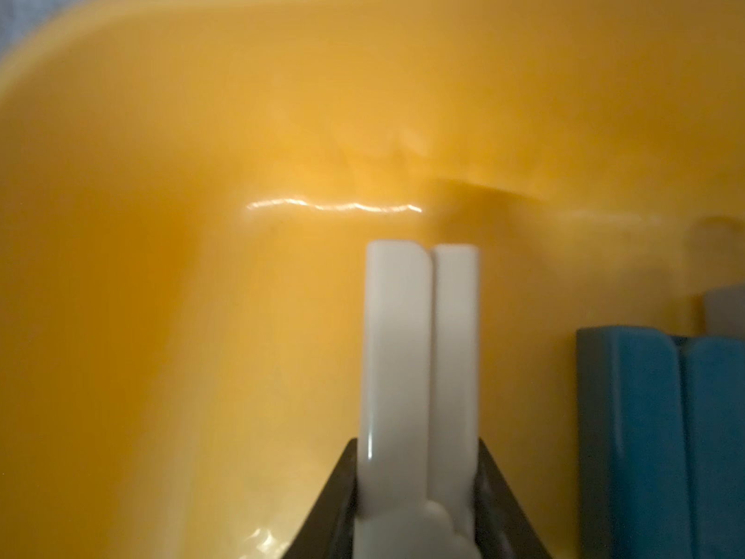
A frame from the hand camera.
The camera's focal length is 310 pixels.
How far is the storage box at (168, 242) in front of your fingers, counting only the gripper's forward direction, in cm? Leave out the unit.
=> 4.1
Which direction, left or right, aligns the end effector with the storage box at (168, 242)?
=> left
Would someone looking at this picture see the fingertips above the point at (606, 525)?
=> yes
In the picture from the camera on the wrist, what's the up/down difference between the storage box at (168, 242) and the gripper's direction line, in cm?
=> up 4.9
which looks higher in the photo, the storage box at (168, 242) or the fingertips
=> the storage box at (168, 242)
